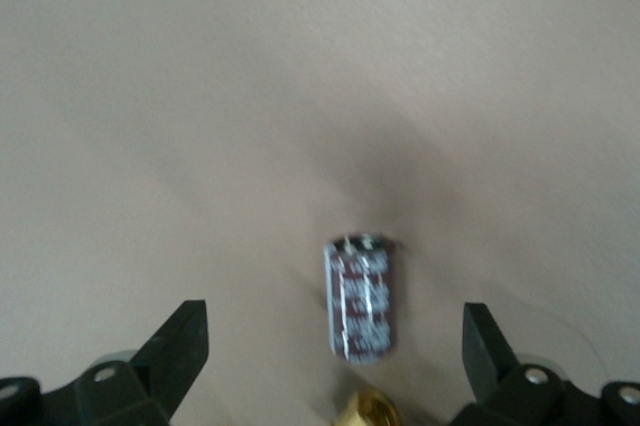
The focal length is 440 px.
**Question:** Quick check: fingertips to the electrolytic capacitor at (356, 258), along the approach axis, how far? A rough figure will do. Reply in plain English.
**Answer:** To be level with the electrolytic capacitor at (356, 258), the gripper must still advance 13 mm.

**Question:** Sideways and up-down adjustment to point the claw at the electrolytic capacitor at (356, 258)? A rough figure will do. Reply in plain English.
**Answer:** The in-plane displacement between the gripper axis and the electrolytic capacitor at (356, 258) amounts to 8 mm to the right and 22 mm up.

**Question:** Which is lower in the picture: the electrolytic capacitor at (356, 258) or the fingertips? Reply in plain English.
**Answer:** In the picture, the fingertips appear lower than the electrolytic capacitor at (356, 258).

